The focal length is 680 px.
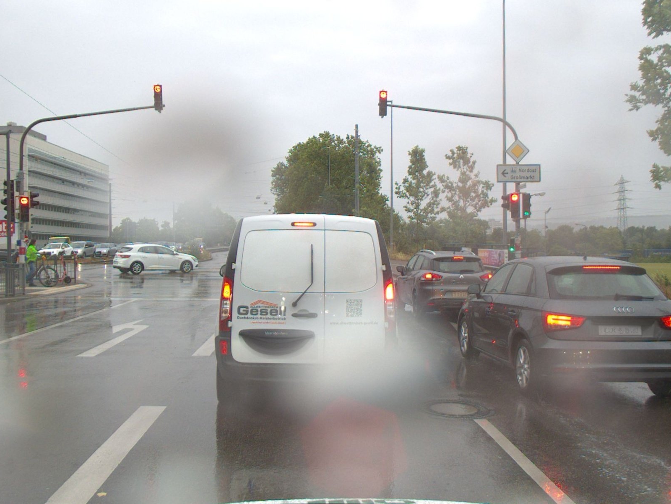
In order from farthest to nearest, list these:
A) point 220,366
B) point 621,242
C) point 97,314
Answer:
1. point 621,242
2. point 97,314
3. point 220,366

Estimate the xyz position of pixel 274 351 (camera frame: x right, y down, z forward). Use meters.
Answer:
(-0.55, 0.86, 6.11)

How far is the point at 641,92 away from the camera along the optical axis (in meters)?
17.7

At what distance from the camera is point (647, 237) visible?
74.3 ft

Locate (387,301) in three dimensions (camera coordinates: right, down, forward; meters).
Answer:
(0.48, 0.44, 6.24)

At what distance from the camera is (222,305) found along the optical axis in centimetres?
612

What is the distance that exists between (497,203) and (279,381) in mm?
18960

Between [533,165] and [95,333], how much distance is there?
55.3 feet

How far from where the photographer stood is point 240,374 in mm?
6064

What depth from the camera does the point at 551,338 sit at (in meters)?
6.59

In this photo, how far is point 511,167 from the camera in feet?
77.5

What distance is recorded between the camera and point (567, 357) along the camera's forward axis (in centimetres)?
652

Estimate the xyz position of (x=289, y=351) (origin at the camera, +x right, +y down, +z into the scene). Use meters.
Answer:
(-0.41, 0.85, 6.10)

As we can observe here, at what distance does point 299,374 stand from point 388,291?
108 centimetres

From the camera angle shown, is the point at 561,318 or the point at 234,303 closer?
the point at 234,303

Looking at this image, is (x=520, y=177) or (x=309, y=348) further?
(x=520, y=177)

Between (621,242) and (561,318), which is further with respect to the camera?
(621,242)

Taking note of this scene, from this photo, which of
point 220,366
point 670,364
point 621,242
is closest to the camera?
point 220,366

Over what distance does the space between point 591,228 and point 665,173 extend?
493 centimetres

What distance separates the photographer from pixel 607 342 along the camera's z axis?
21.6 feet

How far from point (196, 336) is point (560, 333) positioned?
3.48 m

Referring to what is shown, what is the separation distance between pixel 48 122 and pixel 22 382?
27.6 ft

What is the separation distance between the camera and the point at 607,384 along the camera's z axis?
6.58 metres
